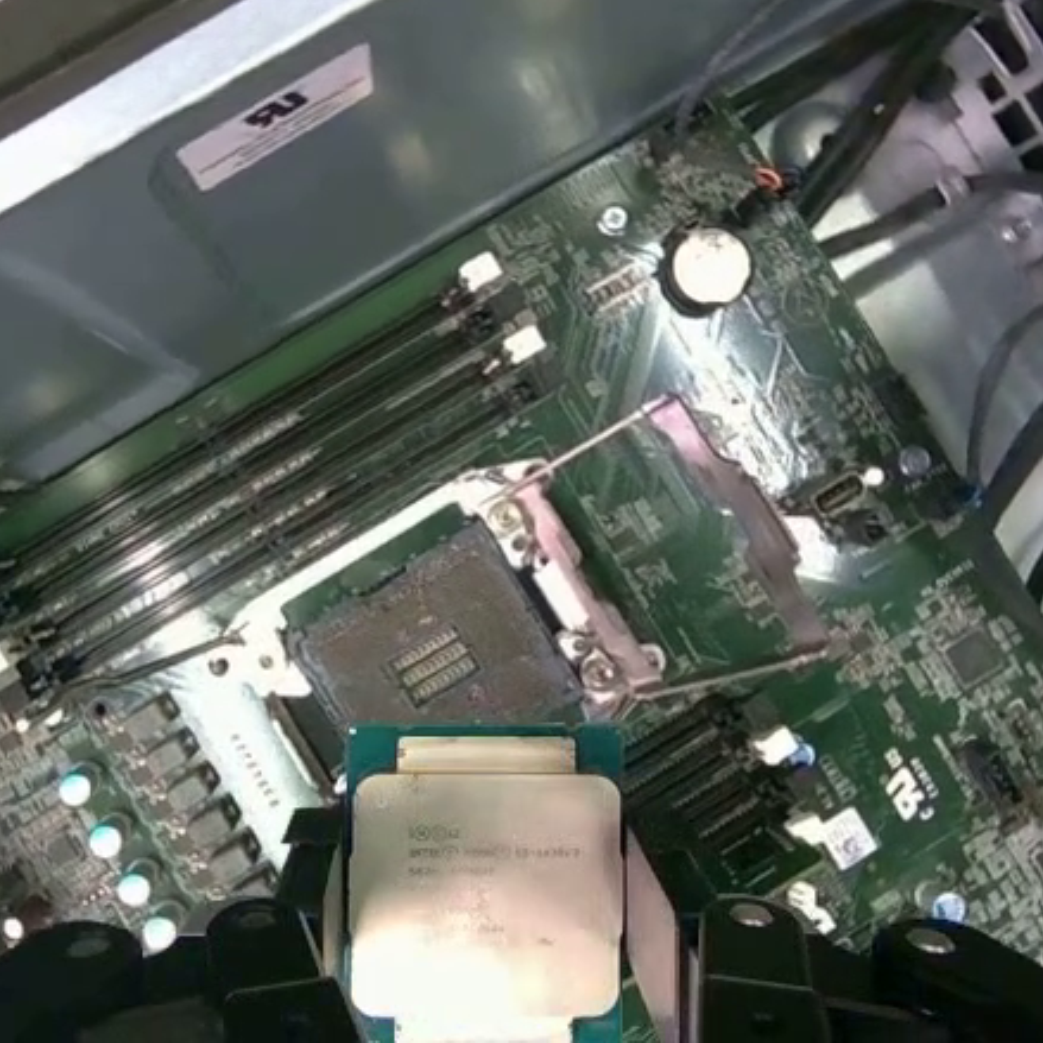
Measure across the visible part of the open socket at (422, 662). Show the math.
Real size: about 6.1 cm
Edge pixels: (331, 717), (538, 594)
Size in the image = sqrt((538 - 331)^2 + (717 - 594)^2) = 241 px
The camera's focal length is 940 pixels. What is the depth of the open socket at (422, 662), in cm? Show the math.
Depth = focal length * real size / size in the image = 940 * 6.1 / 241 = 23.8 cm
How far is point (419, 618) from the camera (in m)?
0.24
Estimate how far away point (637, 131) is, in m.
0.25
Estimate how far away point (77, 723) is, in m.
0.24
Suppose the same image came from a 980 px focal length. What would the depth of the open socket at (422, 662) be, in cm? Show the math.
Depth = focal length * real size / size in the image = 980 * 6.1 / 241 = 24.8 cm
